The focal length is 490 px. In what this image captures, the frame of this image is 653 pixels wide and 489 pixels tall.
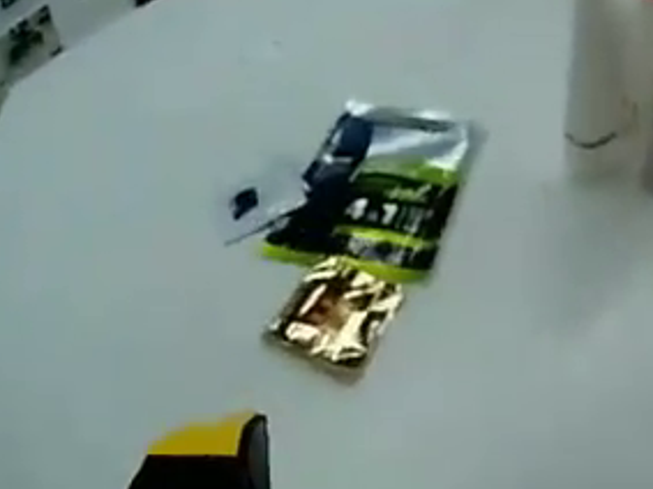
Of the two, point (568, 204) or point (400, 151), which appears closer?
point (568, 204)

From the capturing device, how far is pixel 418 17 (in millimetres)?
508

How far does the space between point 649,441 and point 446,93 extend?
1.015ft

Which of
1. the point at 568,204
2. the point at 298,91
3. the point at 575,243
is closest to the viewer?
the point at 575,243

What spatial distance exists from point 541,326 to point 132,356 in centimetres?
24.7

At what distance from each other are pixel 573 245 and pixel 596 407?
0.329 ft

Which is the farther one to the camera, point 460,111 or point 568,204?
point 460,111

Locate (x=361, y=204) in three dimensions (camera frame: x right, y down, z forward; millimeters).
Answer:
(23, -26, 317)

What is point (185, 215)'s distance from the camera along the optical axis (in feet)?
1.203

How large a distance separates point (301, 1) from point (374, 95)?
0.323 m

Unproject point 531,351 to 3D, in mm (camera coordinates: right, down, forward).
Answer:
(97, 54, 218)

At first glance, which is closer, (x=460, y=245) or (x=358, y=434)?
(x=358, y=434)

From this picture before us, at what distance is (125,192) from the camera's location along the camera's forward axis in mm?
415

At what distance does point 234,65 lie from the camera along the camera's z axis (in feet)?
1.741

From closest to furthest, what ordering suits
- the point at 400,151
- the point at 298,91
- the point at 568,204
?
the point at 568,204, the point at 400,151, the point at 298,91

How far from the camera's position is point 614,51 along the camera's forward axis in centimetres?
21.0

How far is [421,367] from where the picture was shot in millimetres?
233

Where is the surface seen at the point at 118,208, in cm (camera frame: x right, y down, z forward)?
(-18.8, -2.6, 40.2)

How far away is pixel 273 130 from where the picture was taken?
41.1 cm

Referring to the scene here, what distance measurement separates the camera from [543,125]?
1.071 ft

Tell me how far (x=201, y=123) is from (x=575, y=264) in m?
0.361

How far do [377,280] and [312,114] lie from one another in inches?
7.56

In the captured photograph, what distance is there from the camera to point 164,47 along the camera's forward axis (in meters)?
0.655
